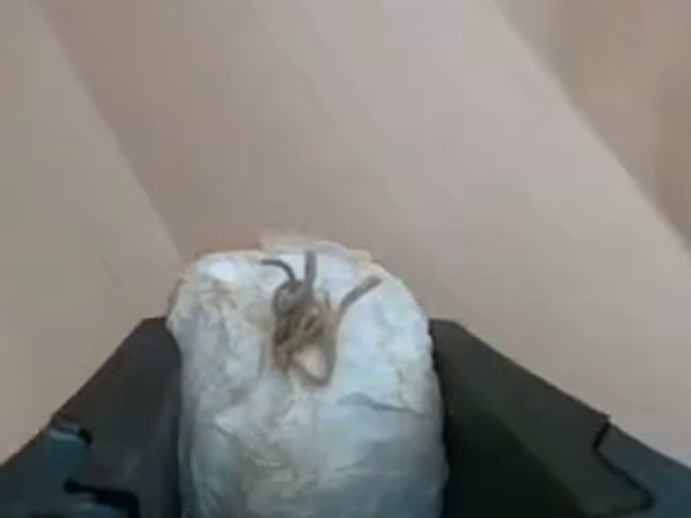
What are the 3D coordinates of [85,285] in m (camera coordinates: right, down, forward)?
(-0.064, 0.007, 0.186)

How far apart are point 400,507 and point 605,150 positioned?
108 millimetres

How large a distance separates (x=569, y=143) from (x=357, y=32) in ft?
0.175

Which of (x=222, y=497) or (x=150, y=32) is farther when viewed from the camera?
(x=150, y=32)

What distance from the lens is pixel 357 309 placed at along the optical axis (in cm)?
9.6

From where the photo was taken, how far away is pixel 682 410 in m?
0.164

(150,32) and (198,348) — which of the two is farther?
(150,32)

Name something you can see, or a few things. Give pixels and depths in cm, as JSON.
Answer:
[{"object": "whitish garlic bulb", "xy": [304, 405], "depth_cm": 8.8}]

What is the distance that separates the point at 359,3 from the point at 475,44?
0.094 ft

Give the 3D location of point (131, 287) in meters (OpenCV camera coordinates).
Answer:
(-0.052, 0.007, 0.184)

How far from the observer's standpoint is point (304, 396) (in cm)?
8.9

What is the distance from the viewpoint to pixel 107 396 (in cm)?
7.9

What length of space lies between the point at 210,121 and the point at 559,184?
80 millimetres

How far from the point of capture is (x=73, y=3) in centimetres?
19.7

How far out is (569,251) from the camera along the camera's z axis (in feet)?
0.561

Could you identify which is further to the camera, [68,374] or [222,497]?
[68,374]

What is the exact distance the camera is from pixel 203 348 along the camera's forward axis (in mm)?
93

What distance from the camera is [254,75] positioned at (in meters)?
0.187
